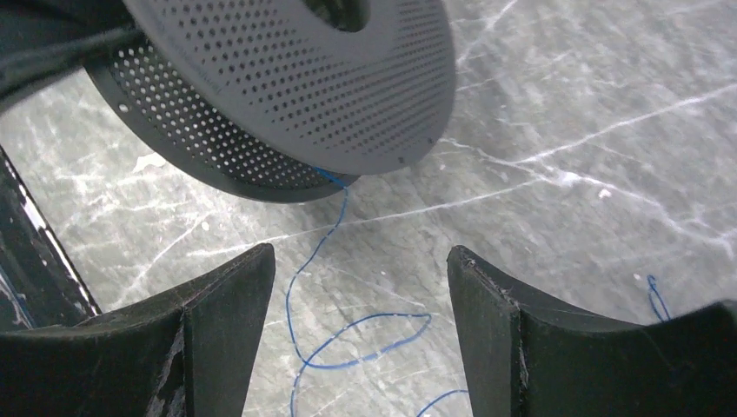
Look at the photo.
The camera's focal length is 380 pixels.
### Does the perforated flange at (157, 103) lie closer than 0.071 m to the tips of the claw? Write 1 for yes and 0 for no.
0

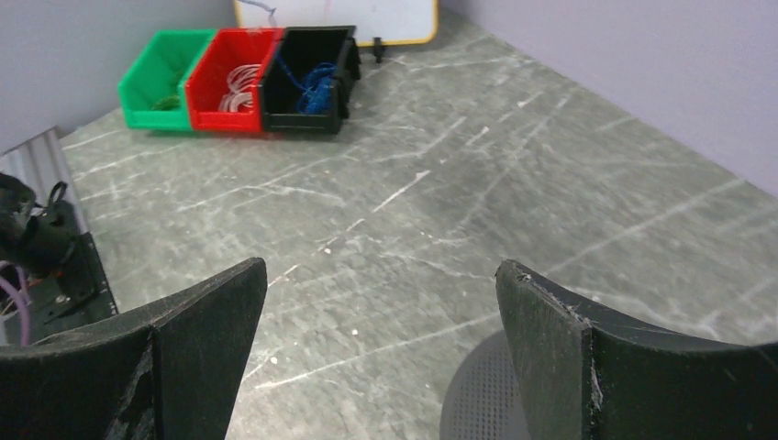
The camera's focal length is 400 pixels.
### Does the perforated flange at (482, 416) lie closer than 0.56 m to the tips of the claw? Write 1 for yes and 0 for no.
1

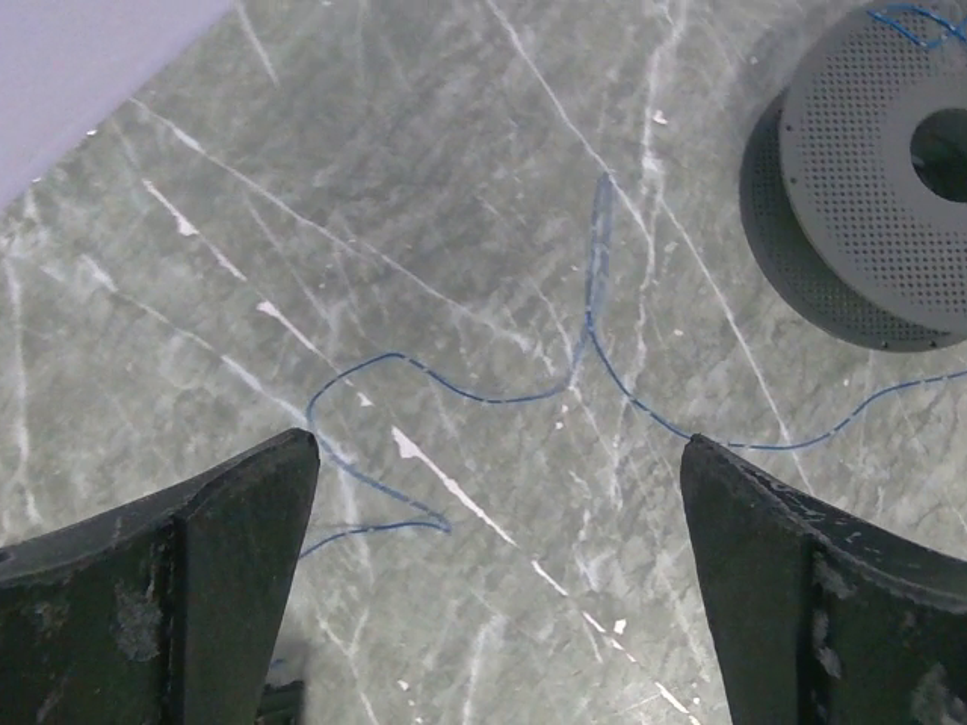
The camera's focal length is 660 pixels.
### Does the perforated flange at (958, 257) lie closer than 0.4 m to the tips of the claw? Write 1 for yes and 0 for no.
1

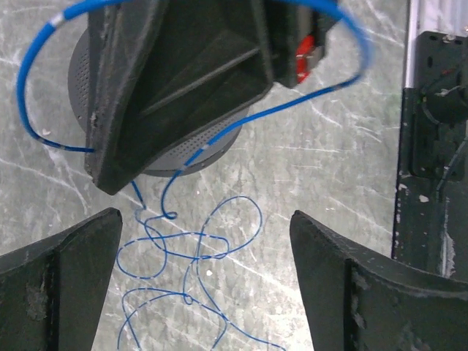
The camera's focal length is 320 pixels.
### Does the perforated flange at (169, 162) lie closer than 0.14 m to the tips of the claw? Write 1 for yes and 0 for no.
0

